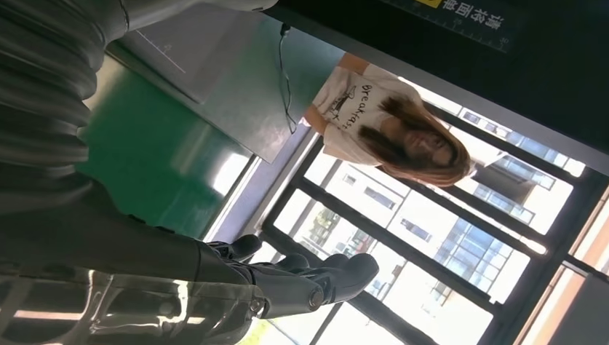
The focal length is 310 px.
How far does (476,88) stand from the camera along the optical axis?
27.8 centimetres

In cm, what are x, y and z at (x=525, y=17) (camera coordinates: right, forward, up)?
(19.5, 27.5, 13.6)

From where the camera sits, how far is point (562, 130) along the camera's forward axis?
25.6 centimetres

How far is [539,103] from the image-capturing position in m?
0.262

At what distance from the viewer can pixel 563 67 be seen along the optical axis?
261mm

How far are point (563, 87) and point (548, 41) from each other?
0.042 metres

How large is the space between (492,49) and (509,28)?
0.023 metres

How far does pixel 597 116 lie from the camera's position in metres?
0.249

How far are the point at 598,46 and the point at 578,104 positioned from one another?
50 mm

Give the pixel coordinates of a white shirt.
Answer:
(367, 113)

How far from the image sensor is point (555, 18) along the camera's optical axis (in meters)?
0.269

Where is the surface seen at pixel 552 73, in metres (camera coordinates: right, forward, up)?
(0.208, 0.262, 0.083)

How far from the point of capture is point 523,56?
27.1cm

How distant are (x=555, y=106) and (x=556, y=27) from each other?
0.230 feet

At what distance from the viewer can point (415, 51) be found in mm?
297
